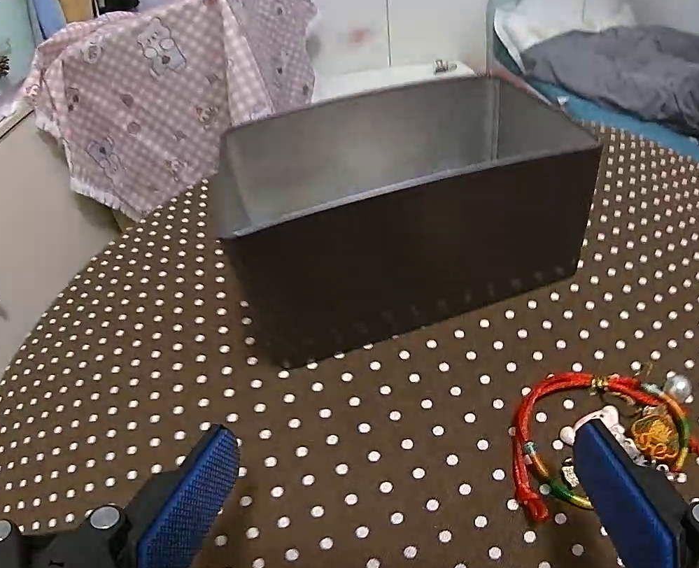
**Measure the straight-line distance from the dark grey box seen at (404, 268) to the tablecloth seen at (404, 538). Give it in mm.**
Around 89 mm

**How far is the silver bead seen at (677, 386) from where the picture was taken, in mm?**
Around 120 mm

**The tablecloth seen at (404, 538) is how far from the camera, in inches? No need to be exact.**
Around 4 in

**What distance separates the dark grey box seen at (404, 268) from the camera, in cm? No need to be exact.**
Around 15 cm

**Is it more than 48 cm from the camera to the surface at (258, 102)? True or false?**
True

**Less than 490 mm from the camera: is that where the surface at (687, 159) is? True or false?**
True

